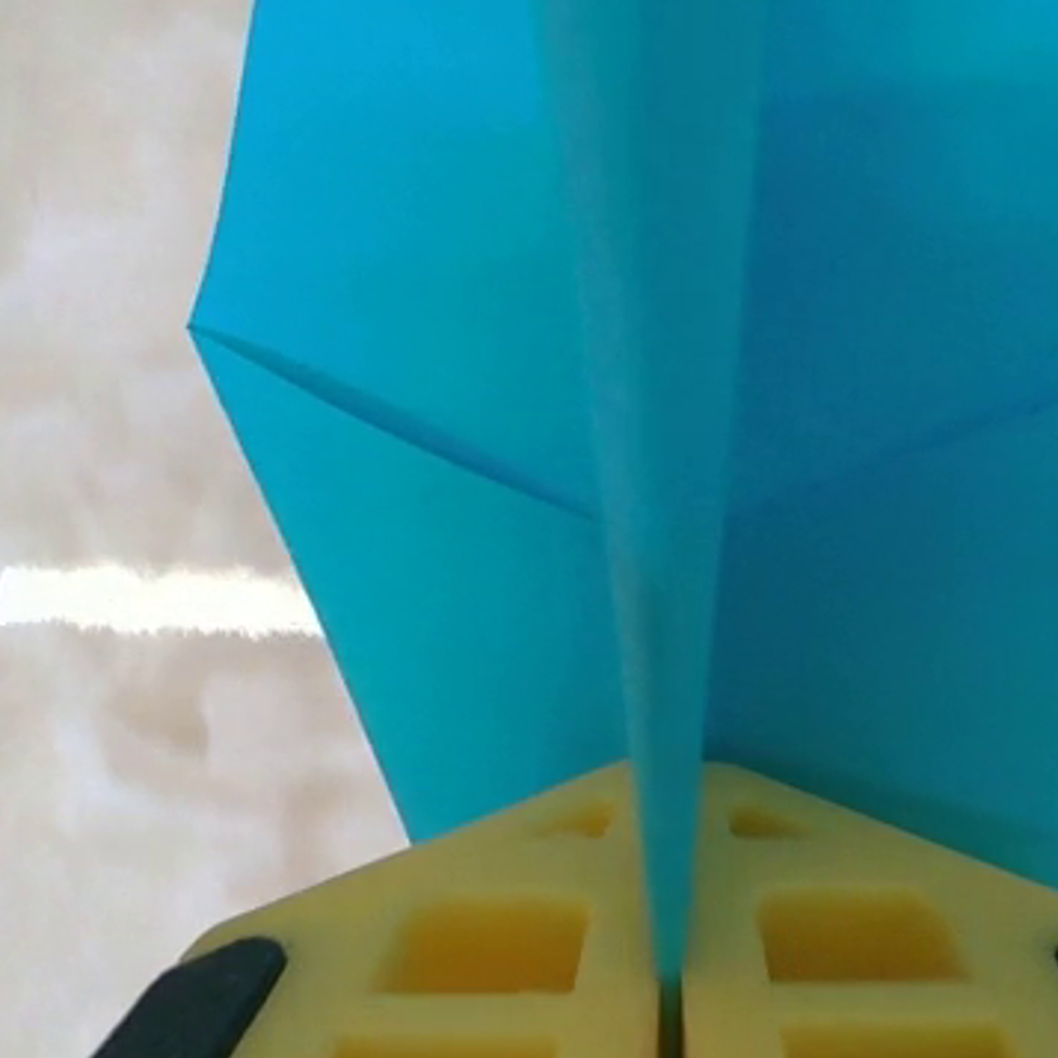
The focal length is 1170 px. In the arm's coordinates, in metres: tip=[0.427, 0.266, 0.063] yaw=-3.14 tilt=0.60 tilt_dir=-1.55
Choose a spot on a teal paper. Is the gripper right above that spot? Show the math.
Teal paper: at (825, 499)
Spot straight below the gripper: (681, 722)
Offset right in the picture ≈ 0.012 m
Offset up in the picture ≈ 0.025 m
Picture right, in the arm's axes = (cos(yaw), sin(yaw)) = (cos(-3.14), sin(-3.14)) = (-1.000, -0.002)
Picture up, in the arm's axes = (-sin(yaw), cos(yaw)) = (0.002, -1.000)
Move = offset right * picture right + offset up * picture up = 0.012 * (-1.000, -0.002) + 0.025 * (0.002, -1.000) = (-0.012, -0.025) m
Goal = tip + move = (0.427, 0.266) + (-0.012, -0.025) = (0.415, 0.241) m
Distance to move = sqrt((-0.012)^2 + (-0.025)^2) = 0.028 m
Lined up (within 0.02 m)? 0.028 >= 0.02, so no
